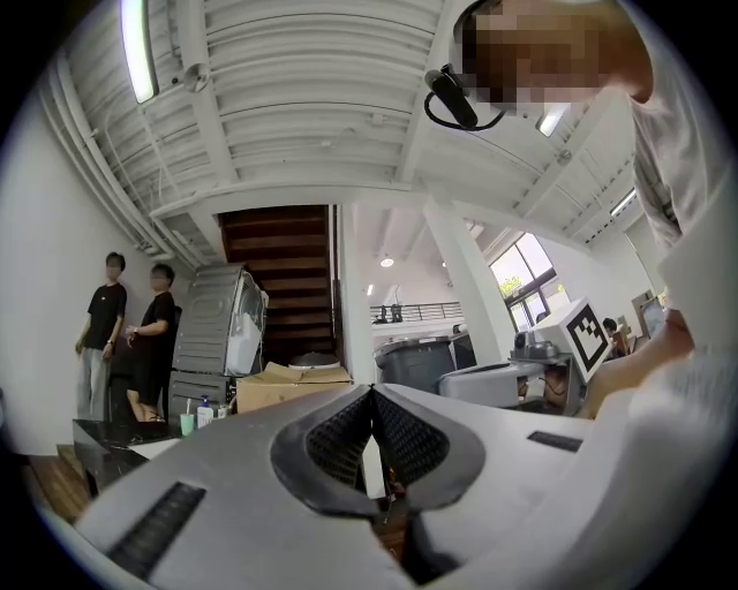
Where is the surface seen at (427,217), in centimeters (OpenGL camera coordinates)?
(61.2, 81.5, -171.7)

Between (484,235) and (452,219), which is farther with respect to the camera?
(484,235)

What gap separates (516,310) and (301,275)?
22.114ft

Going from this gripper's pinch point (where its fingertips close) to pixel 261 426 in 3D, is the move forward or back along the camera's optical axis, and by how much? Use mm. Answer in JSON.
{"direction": "back", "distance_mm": 58}

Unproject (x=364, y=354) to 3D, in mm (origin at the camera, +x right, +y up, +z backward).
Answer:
(-29, -371, -1021)

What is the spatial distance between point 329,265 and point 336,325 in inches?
38.28

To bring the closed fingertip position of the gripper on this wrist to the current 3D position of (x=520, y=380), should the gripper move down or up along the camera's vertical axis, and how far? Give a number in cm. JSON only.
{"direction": "down", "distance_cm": 3.0}

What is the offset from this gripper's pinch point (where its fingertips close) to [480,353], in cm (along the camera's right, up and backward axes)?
(76.9, -36.8, -95.9)

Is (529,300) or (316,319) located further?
(529,300)

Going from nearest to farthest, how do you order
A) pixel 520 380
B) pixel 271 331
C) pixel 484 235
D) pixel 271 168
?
1. pixel 520 380
2. pixel 271 168
3. pixel 271 331
4. pixel 484 235

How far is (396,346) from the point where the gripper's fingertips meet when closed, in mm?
1135

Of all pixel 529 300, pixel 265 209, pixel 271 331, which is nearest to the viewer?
pixel 265 209

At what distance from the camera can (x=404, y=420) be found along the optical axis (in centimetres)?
6.7

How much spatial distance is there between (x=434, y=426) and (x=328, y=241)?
2.116m

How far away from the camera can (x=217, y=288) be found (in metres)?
1.102

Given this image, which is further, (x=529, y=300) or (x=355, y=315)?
(x=529, y=300)

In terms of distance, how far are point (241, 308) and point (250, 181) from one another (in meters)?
1.199

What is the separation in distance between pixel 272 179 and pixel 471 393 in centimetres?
198.4

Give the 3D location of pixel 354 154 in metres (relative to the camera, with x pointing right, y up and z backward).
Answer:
(-0.149, 1.372, -1.450)

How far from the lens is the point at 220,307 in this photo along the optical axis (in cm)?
104.9

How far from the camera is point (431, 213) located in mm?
1616

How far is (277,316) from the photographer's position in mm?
2541

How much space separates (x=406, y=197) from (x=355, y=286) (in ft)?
3.785

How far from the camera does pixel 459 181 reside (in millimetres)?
1766

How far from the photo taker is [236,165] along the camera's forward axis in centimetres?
125.6

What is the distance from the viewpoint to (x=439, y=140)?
132.9cm

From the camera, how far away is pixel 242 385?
0.629 m
